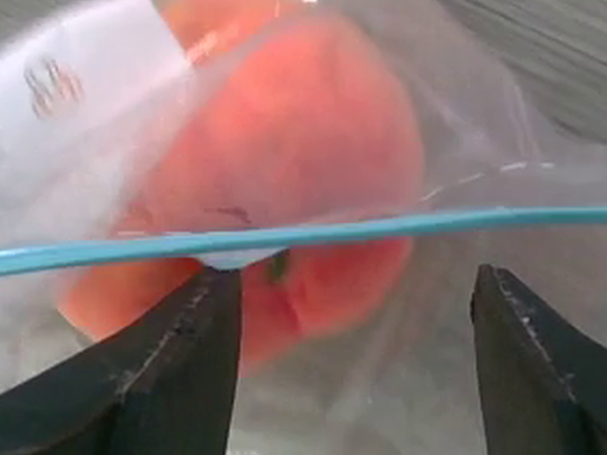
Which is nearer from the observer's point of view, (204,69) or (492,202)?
(204,69)

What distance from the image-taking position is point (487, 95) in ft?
0.67

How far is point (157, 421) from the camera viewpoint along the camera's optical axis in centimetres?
9.5

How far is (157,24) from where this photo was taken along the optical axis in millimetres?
136

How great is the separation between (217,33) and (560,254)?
0.10 metres

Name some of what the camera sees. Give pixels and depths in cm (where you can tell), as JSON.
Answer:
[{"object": "teal strip", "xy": [327, 237]}, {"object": "round orange-peach fruit", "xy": [262, 179], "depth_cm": 14.9}]

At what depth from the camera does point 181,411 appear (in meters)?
0.10

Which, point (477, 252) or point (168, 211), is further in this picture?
point (477, 252)

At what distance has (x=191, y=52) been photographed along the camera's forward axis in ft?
0.47

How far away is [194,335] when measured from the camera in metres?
0.11

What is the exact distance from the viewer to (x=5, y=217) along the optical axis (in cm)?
13.4

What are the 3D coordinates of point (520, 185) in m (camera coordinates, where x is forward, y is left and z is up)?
(0.199, -0.052, 0.010)

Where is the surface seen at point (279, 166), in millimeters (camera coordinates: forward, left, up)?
(150, 4, 11)

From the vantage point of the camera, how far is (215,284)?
13.4cm

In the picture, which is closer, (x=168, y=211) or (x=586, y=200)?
(x=168, y=211)

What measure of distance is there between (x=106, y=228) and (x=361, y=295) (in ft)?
0.20

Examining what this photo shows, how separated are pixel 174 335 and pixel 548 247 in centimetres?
11.8

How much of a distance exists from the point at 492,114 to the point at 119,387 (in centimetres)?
13.8
